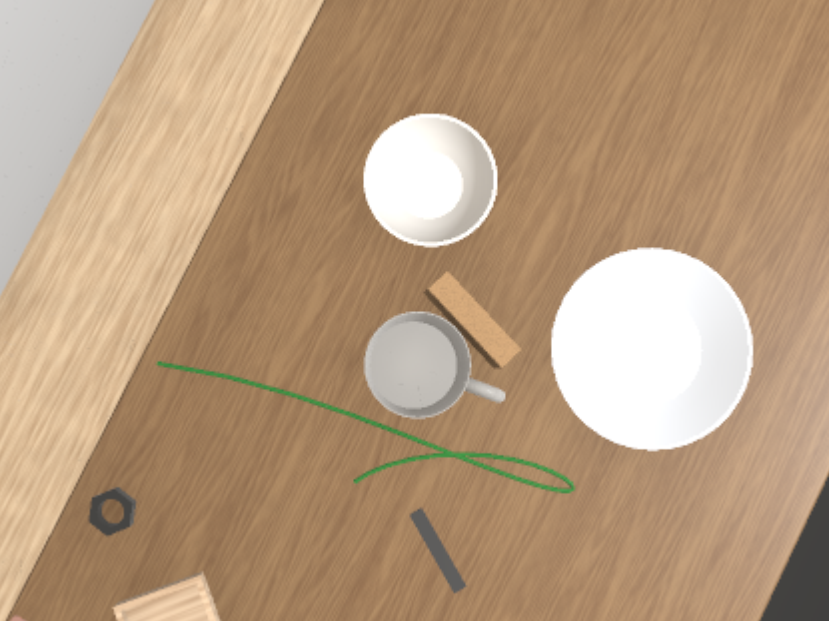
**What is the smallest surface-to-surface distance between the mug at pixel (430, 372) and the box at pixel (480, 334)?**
0.6 cm

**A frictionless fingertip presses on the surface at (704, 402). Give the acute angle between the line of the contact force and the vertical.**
35°

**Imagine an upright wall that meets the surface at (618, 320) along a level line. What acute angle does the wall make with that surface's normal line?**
0°

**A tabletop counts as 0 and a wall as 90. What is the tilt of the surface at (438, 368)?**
0°

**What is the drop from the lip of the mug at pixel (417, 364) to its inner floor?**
7.0 cm

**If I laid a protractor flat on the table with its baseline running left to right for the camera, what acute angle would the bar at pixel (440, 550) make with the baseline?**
60°

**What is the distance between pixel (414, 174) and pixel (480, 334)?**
14.7 cm

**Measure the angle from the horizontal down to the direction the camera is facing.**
86°

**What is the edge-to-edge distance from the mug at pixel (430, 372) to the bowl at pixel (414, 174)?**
5.4 cm

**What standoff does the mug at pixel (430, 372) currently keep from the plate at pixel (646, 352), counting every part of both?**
4.5 cm

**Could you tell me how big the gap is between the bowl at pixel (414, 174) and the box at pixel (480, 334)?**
2.1 cm

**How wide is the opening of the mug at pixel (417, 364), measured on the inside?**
7.7 cm

